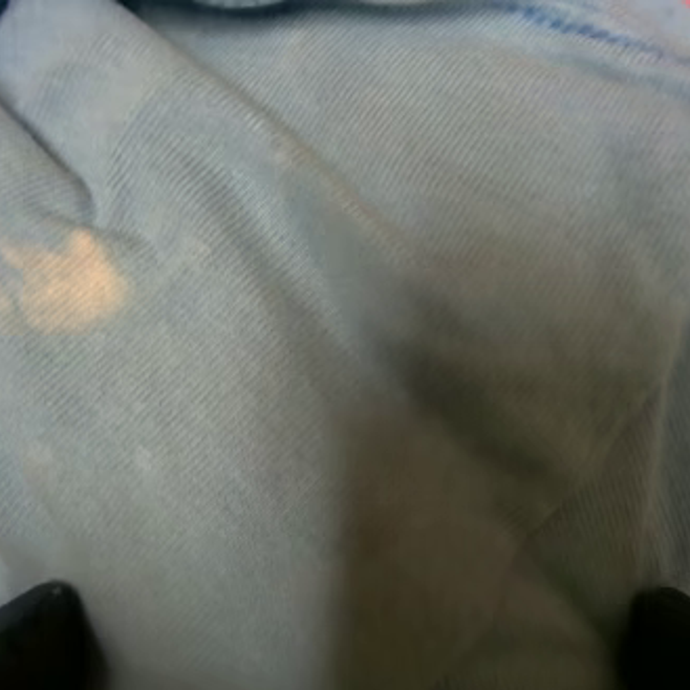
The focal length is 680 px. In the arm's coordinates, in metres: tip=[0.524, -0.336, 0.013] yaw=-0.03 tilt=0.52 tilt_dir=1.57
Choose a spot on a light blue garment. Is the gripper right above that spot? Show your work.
Light blue garment: pixel (359, 315)
Where the gripper would land: (351, 623)
Offset right in the image ≈ 0.001 m
Offset up in the image ≈ 0.043 m
Image right, in the arm's axes = (cos(yaw), sin(yaw)) = (cos(-0.03), sin(-0.03)) = (1.000, -0.030)
Image up, in the arm's axes = (-sin(yaw), cos(yaw)) = (0.030, 1.000)
Move = offset right * image right + offset up * image up = 0.001 * (1.000, -0.030) + 0.043 * (0.030, 1.000) = (0.002, 0.043) m
New position = tip + move = (0.524, -0.336) + (0.002, 0.043) = (0.526, -0.293) m
Distance to move = sqrt(0.002^2 + 0.043^2) = 0.043 m
Lined up (within 0.02 m)? 0.043 >= 0.02, so no
